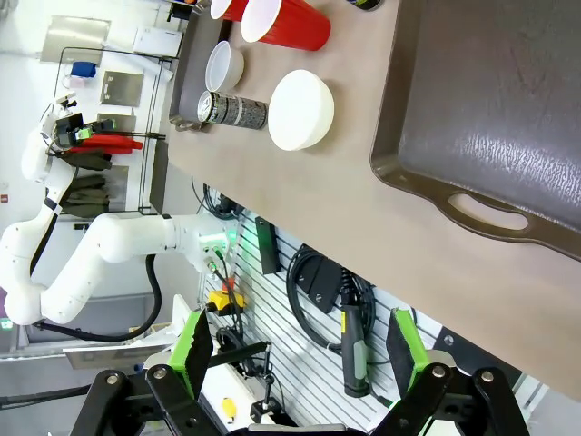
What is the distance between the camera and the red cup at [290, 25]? 386 mm
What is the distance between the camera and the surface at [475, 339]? 290 mm
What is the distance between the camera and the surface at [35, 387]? 2493 mm
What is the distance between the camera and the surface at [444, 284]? 322 mm
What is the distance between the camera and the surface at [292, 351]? 762 mm
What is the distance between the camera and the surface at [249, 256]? 895 mm
